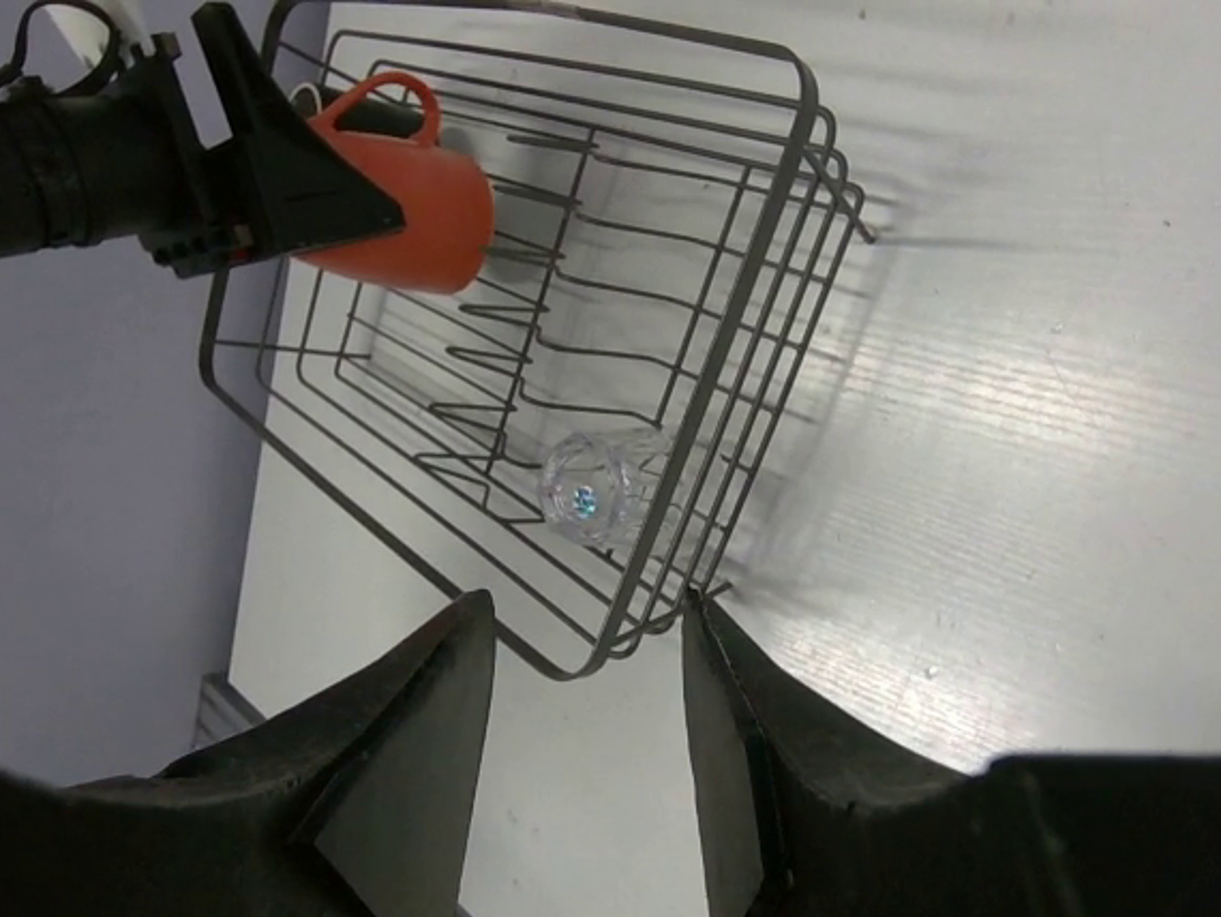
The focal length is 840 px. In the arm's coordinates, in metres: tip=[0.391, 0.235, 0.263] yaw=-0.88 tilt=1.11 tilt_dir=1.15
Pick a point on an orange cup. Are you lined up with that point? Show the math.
Orange cup: pixel (442, 191)
Going straight down, the gripper lands at: (1022, 583)
Offset right in the picture ≈ -0.258 m
Offset up in the picture ≈ 0.204 m
Picture right, in the arm's axes = (cos(yaw), sin(yaw)) = (cos(-0.88), sin(-0.88)) = (0.637, -0.771)
Picture up, in the arm's axes = (-sin(yaw), cos(yaw)) = (0.771, 0.637)
Move = offset right × picture right + offset up × picture up = -0.258 × (0.637, -0.771) + 0.204 × (0.771, 0.637) = (-0.007, 0.329) m
New position = tip + move = (0.391, 0.235) + (-0.007, 0.329) = (0.384, 0.564) m
Distance to move = √((-0.007)² + 0.329²) = 0.329 m
Lined up (within 0.02 m)? 0.329 ≥ 0.02, so no
